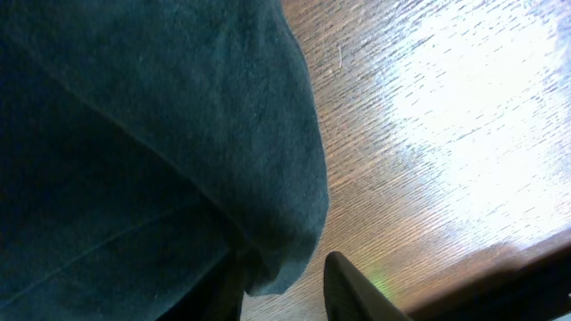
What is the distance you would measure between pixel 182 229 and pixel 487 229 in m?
0.159

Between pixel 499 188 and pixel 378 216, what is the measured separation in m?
0.062

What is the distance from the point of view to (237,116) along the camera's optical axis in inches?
3.61

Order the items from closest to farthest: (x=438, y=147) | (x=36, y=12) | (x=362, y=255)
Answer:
(x=36, y=12) < (x=438, y=147) < (x=362, y=255)

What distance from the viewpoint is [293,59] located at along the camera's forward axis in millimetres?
93

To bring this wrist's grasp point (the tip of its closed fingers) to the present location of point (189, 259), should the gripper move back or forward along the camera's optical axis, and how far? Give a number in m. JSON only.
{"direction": "forward", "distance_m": 0.019}

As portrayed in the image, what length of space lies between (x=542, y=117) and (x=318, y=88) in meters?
0.102

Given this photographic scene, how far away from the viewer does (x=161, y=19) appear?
7.8cm

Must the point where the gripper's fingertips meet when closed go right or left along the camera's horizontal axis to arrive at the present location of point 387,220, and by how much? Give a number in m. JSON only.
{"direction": "right", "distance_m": 0.053}

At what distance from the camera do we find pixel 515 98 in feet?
0.395

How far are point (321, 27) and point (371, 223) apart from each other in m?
0.096

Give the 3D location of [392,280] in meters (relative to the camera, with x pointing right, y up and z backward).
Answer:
(0.065, -0.072, -0.171)

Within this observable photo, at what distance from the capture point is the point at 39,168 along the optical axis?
0.322ft

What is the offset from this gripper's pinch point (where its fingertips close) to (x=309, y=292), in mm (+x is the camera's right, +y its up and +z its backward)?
(16, -42, -73)

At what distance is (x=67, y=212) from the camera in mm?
105

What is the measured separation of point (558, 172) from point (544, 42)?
0.234 ft

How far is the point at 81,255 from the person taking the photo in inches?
4.35

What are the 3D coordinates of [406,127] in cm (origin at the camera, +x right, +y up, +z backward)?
(5.2, 1.4, -12.1)

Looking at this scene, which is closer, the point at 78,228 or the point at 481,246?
the point at 78,228

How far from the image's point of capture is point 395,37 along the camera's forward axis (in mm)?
103

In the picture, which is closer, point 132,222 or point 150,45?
point 150,45

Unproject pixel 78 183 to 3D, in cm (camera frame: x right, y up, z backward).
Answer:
(-7.3, -0.8, -10.3)

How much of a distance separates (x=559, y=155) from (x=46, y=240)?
225 millimetres

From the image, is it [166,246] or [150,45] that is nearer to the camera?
[150,45]

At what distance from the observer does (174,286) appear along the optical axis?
0.380ft

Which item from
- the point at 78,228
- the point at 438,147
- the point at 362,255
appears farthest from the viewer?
the point at 362,255

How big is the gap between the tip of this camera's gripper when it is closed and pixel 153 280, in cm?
5.7
